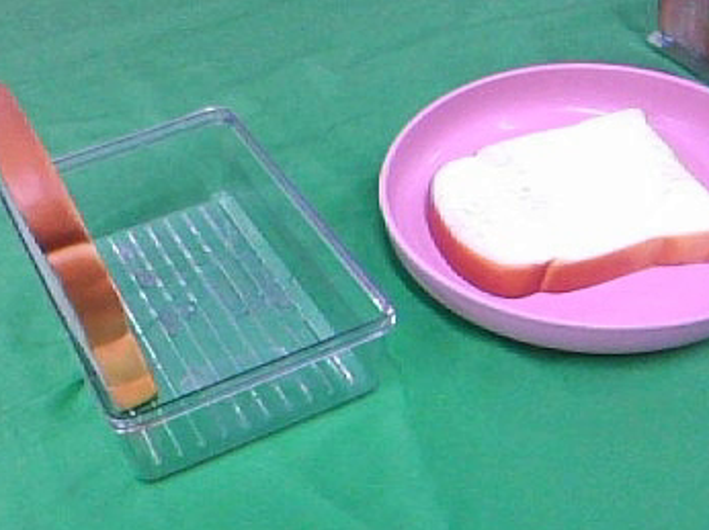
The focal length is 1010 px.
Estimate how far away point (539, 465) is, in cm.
43.5
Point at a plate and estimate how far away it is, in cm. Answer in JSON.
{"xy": [658, 307], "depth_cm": 48.5}
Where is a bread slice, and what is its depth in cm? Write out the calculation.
Position in the image: (576, 205)
Endpoints: (434, 231), (697, 180)
Span in the image = √((697 − 434)² + (231 − 180)²) = 268 px
True span ≈ 13.4 cm
Depth = focal length × true span ÷ span in the image = 1010 × 13.4 ÷ 268 = 50.5 cm
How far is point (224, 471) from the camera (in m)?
0.45
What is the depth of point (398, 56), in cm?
65.4
